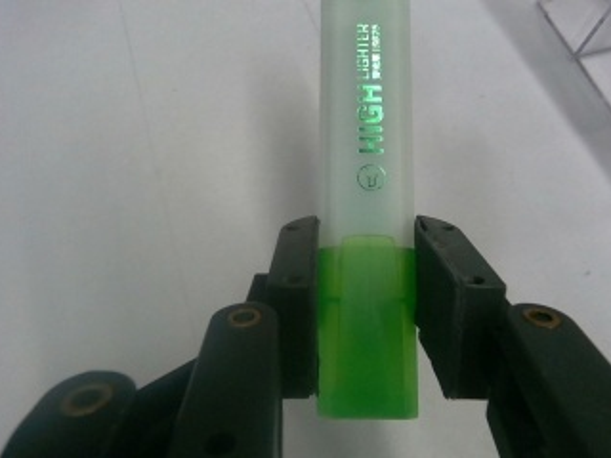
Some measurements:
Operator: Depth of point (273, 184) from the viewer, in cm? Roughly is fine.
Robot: About 18cm
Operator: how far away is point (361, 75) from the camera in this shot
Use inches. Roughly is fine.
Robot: About 4in
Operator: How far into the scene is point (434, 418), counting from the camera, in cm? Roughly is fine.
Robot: About 14cm
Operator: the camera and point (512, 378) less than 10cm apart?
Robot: Yes
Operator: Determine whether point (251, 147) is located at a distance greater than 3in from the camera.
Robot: Yes
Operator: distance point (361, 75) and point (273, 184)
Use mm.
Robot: About 92mm
